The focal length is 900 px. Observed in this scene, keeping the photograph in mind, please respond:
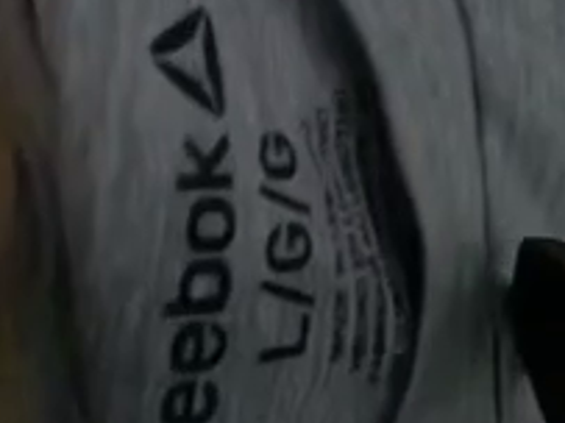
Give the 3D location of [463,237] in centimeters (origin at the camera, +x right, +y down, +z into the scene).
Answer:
(2.4, 0.3, 12.6)

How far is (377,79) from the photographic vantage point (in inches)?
4.65

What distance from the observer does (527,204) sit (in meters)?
0.140

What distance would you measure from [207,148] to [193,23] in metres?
0.014

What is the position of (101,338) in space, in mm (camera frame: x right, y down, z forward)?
(-20, 14, 97)

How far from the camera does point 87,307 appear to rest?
0.096 meters

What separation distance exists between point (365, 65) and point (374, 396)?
0.042 m

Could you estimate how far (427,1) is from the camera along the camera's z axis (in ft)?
0.412

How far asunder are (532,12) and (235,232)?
0.069 metres

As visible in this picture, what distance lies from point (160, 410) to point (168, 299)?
13 millimetres

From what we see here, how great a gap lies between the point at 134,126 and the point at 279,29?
0.081 feet

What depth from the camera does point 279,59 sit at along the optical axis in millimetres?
109

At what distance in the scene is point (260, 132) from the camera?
10.5 centimetres

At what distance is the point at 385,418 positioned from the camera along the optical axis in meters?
0.120

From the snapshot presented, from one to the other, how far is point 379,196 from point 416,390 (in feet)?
0.084

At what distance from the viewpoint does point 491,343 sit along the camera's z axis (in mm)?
129

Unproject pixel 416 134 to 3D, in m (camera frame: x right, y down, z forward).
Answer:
(0.017, -0.010, 0.121)

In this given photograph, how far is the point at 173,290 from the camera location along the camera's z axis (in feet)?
0.327
